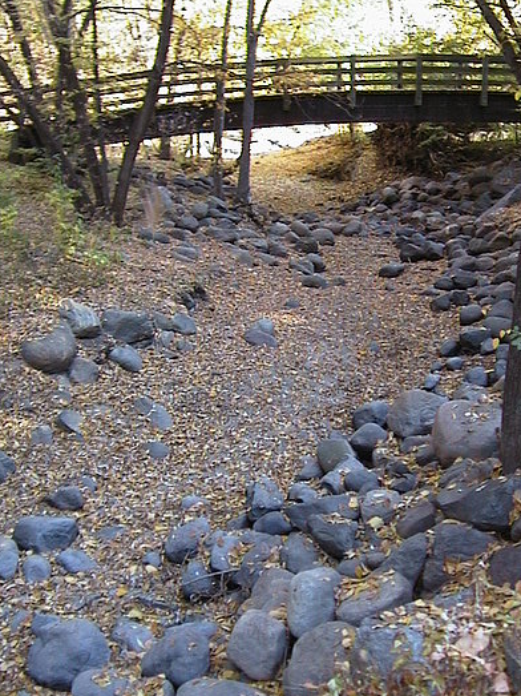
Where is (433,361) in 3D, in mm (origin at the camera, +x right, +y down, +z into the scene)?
(1326, 102, 7408)

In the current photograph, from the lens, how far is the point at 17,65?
9.02m

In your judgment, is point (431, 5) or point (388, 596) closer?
point (388, 596)

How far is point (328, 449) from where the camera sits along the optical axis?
578cm

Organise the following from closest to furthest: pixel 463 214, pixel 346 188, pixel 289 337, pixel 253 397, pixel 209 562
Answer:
1. pixel 209 562
2. pixel 253 397
3. pixel 289 337
4. pixel 463 214
5. pixel 346 188

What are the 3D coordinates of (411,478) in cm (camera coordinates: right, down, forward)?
(81, 70, 522)

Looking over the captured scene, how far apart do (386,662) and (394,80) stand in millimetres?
11957

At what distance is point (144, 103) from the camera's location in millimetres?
9644

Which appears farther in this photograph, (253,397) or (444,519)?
(253,397)

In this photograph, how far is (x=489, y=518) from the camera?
13.7 ft

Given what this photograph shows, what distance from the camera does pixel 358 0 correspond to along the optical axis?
49.4 ft

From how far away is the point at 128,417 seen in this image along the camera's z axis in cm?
621

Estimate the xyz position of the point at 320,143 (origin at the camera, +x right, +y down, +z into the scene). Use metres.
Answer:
(1.11, -3.77, 17.95)

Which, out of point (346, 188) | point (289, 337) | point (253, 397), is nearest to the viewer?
point (253, 397)

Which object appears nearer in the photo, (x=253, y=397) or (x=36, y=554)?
(x=36, y=554)

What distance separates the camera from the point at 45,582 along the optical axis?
4.74 metres

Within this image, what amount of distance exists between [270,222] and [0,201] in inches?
206

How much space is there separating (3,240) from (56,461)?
2.57 metres

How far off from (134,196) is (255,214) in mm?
2022

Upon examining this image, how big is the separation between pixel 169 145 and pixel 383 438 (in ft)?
29.5

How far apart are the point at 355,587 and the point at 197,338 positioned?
141 inches

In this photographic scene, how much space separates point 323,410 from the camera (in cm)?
667

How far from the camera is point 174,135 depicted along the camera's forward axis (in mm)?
12802
